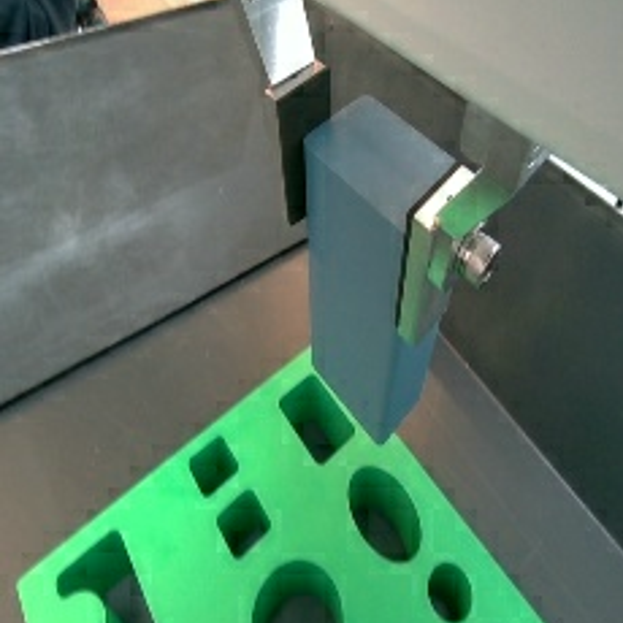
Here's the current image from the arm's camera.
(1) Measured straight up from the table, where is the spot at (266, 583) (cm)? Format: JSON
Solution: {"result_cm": 4.4}
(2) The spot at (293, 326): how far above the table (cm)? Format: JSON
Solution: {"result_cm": 0.0}
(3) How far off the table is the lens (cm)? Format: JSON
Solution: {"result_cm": 31.1}
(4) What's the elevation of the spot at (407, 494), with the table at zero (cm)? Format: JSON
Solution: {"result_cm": 4.8}
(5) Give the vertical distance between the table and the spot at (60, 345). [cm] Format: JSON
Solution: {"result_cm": 1.8}
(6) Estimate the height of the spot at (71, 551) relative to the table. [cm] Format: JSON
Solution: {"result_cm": 4.9}
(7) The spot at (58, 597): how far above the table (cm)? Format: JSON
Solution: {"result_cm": 4.8}
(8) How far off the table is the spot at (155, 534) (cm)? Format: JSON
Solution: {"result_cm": 4.9}
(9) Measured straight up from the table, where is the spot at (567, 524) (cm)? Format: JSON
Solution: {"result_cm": 0.0}
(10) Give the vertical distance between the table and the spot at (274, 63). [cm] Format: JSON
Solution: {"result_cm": 25.5}
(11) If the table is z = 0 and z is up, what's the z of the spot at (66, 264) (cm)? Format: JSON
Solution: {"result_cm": 5.1}
